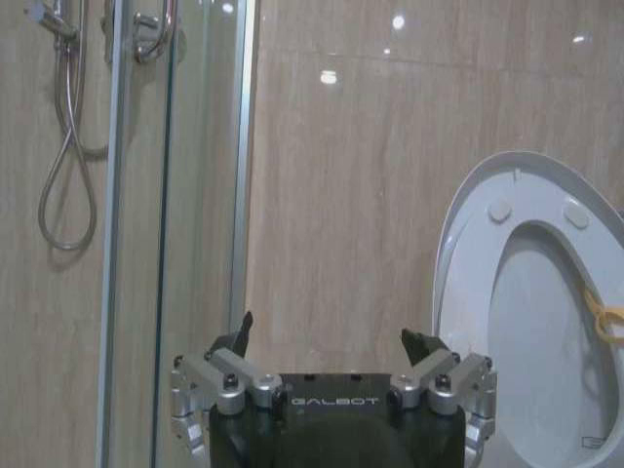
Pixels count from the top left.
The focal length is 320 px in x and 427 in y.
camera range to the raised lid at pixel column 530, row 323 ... 57.0 cm.
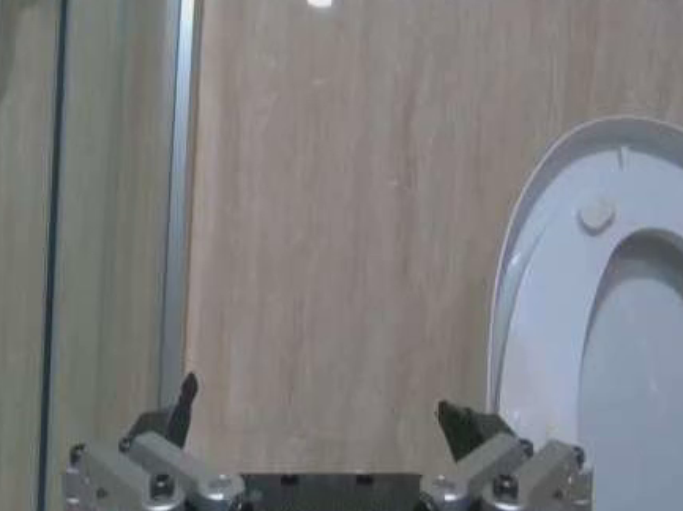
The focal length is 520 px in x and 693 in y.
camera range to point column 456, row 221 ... 85.5 cm.
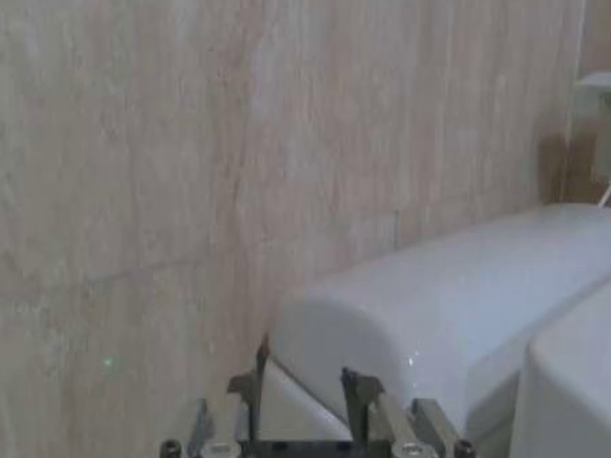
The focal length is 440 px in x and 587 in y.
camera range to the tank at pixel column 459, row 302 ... 31.0 cm.
